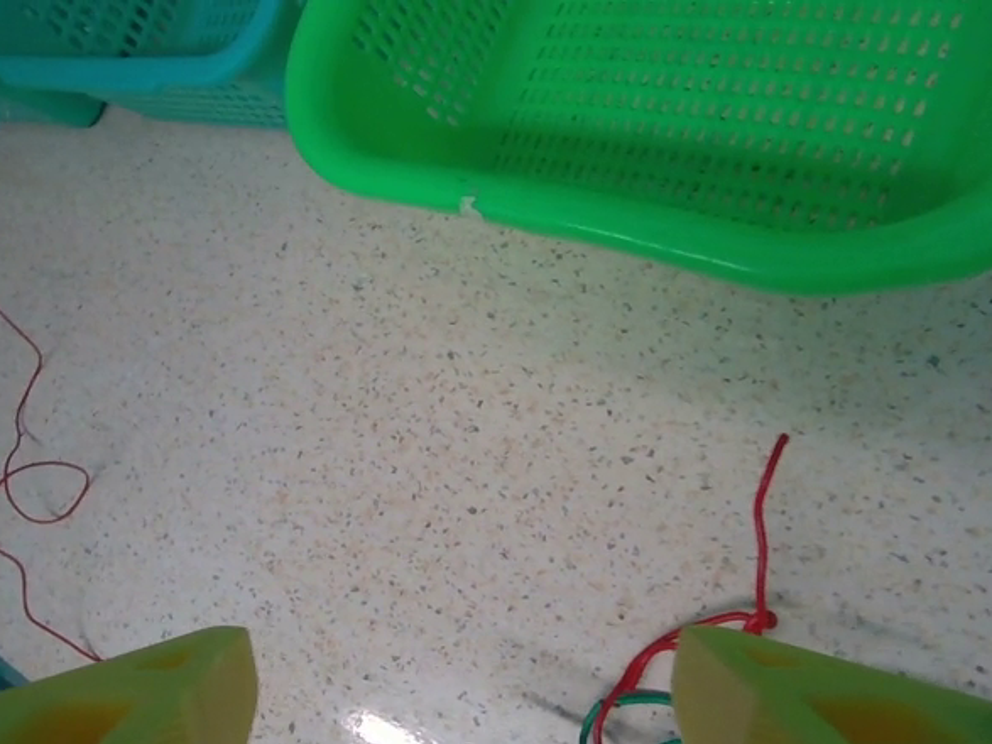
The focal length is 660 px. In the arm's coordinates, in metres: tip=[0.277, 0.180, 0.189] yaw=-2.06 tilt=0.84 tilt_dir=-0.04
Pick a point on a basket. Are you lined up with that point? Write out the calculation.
Basket: pixel (776, 144)
Going straight down, the gripper lands at: (673, 620)
Error right in the picture: about 0.059 m
Error up in the picture: about 0.180 m
Picture right, in the arm's axes = (cos(yaw), sin(yaw)) = (cos(-2.06), sin(-2.06)) = (-0.470, -0.883)
Picture up, in the arm's axes = (-sin(yaw), cos(yaw)) = (0.883, -0.470)
Move = error right * picture right + error up * picture up = 0.059 * (-0.470, -0.883) + 0.180 * (0.883, -0.470) = (0.131, -0.137) m
Target = tip + move = (0.277, 0.180) + (0.131, -0.137) = (0.408, 0.043) m
Length of the move = sqrt(0.131^2 + (-0.137)^2) = 0.190 m
Lined up (within 0.02 m)? 0.190 >= 0.02, so no
